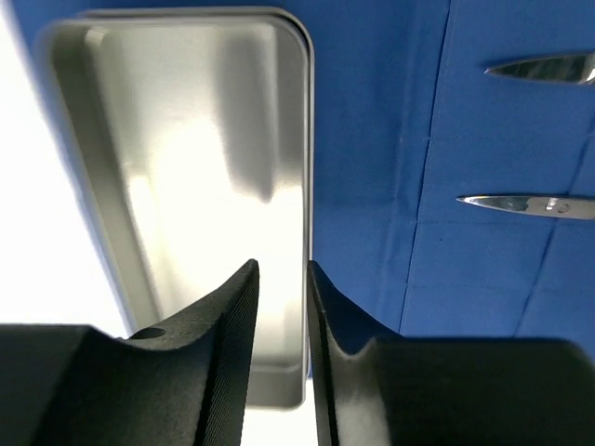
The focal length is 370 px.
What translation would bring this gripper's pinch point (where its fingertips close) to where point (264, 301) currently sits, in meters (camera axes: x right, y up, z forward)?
(-0.012, -0.026, 0.058)

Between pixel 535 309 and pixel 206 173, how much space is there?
191 mm

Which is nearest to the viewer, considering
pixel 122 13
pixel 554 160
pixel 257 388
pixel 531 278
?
pixel 122 13

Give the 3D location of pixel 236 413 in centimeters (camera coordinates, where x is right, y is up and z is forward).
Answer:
(-1.7, -5.3, 10.1)

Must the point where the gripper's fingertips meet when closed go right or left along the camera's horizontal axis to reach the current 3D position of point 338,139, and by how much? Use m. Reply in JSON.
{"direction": "right", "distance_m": 0.024}

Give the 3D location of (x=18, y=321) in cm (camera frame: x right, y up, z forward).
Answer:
(-17.4, -6.0, 22.5)

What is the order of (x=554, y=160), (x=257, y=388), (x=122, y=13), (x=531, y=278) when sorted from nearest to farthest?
(x=122, y=13)
(x=554, y=160)
(x=531, y=278)
(x=257, y=388)

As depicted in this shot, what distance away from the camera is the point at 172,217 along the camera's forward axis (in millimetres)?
181

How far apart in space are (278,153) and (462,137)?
3.10 inches

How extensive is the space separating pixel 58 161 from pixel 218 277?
95mm

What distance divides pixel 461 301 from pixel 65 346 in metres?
0.20

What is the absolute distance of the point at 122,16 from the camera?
0.13 metres

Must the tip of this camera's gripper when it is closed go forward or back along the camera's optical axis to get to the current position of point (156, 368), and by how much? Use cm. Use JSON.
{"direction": "back", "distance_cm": 10.3}

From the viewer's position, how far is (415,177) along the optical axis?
0.16 m

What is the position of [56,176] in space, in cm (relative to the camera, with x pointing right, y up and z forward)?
(-11.4, 2.3, 17.1)

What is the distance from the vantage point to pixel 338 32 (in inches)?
5.30

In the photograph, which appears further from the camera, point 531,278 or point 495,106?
point 531,278

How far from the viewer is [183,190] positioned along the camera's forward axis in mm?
172

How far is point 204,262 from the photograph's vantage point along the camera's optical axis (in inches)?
7.65

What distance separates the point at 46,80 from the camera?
0.15m

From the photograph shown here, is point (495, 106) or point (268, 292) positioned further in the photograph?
point (268, 292)

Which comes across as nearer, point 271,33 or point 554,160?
point 271,33

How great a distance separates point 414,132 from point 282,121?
0.183 feet

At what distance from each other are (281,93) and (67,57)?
0.281ft

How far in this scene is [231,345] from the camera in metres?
0.09

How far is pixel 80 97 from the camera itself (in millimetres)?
149

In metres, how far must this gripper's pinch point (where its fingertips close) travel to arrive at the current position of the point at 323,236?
0.04
